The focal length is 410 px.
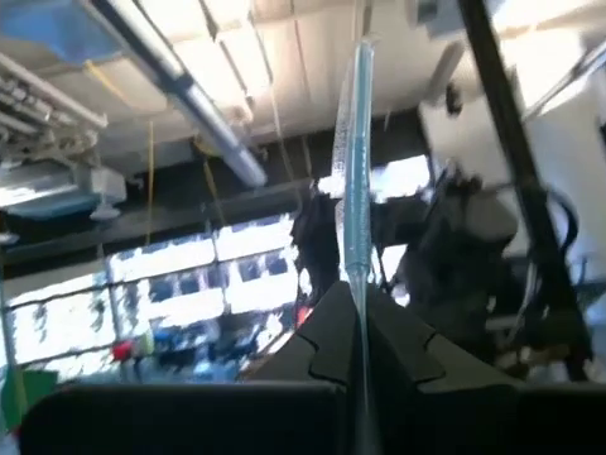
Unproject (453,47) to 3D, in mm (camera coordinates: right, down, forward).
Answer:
(1308, -1558, 3494)

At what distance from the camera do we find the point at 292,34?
3074 millimetres

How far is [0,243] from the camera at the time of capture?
15.377 feet

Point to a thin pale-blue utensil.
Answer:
(352, 166)

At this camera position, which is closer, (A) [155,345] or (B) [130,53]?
(B) [130,53]

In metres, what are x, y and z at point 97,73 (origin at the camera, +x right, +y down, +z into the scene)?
(-1.563, -1.170, 3.162)

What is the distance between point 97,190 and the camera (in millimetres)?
4261

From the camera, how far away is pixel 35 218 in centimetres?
472.4

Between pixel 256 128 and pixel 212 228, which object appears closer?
pixel 256 128

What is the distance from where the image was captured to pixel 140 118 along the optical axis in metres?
3.81

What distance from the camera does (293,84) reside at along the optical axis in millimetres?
3609

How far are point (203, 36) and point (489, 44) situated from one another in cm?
266.8

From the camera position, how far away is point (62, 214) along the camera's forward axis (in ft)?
15.44

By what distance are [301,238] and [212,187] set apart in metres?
4.07

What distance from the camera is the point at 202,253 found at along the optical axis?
4.44 metres

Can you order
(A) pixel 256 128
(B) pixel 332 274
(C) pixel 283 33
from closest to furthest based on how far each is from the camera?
(B) pixel 332 274
(C) pixel 283 33
(A) pixel 256 128

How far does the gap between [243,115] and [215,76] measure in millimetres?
585

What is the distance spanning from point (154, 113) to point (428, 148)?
2.67m
